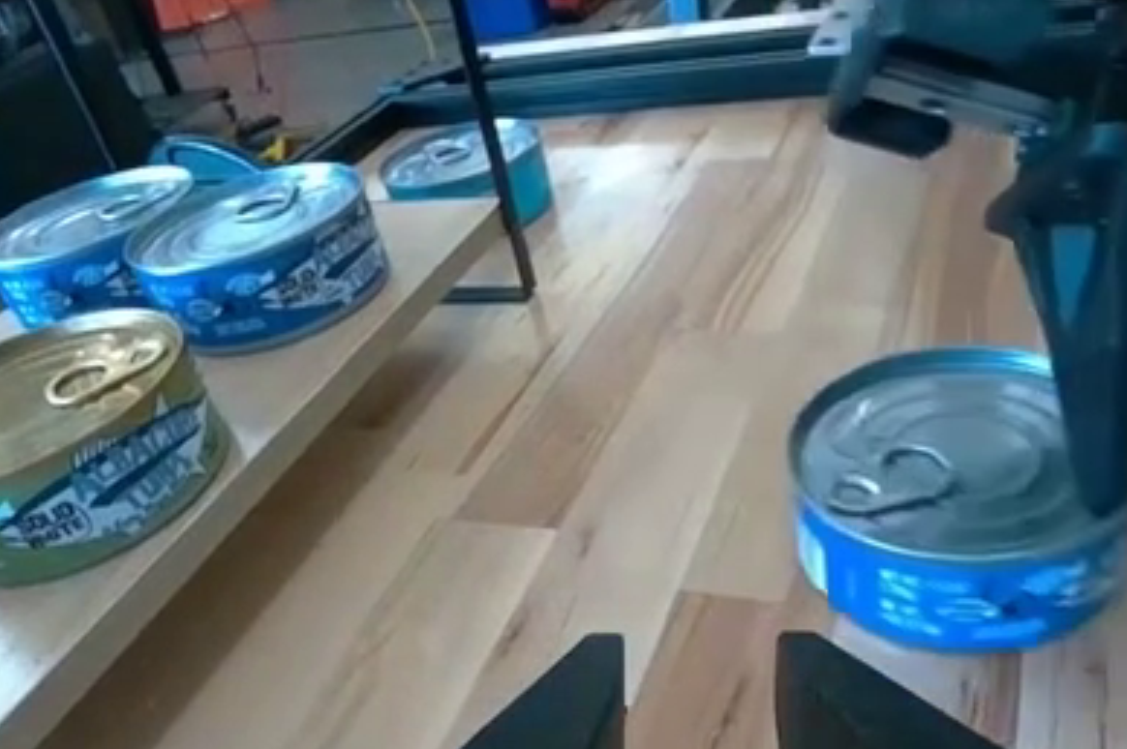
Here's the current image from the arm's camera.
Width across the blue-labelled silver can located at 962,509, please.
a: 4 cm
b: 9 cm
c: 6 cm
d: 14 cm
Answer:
c
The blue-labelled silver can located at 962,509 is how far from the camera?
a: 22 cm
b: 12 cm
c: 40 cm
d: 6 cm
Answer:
a
